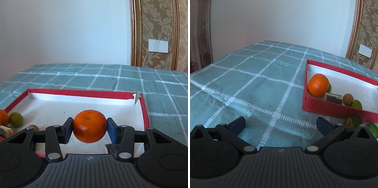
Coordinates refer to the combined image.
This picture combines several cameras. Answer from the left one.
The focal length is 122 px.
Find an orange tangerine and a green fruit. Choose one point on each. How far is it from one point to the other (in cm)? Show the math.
Orange tangerine: pixel (90, 126), depth ≈ 11.2 cm
Green fruit: pixel (16, 119), depth ≈ 22.7 cm
Offset across the image ≈ 16.5 cm
Depth offset = 22.7 − 11.2 = 11.5 cm
Straight-line distance = √(offset across the image² + depth offset²) = √(16.5² + 11.5²) = 20.1 cm
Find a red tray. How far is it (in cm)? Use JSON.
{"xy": [77, 92], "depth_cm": 31.4}
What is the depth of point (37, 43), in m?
0.81
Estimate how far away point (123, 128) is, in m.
0.09
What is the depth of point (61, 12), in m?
0.71
